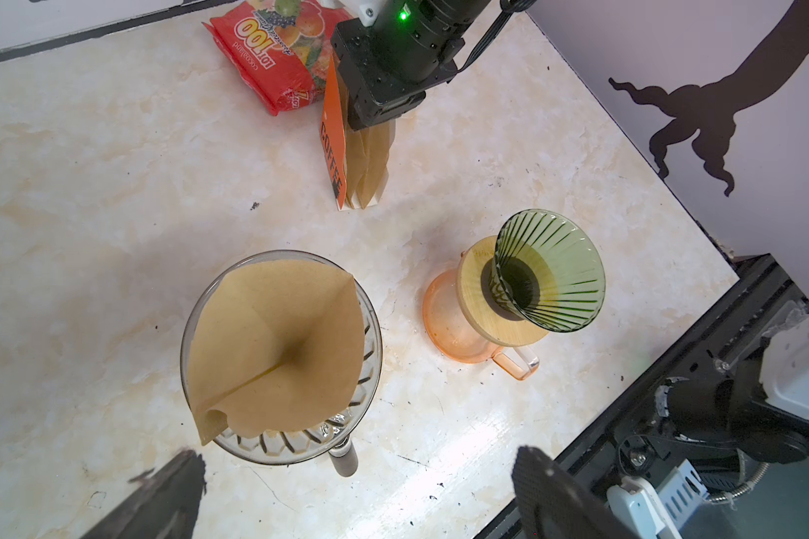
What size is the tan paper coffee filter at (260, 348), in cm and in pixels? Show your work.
True size: about 9.3 cm
Endpoints: (188, 360), (364, 333)
Size in pixels = sqrt((364 - 188)^2 + (360 - 333)^2) = 178 px
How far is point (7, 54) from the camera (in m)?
0.409
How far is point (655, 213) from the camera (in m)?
0.498
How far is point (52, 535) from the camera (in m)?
0.284
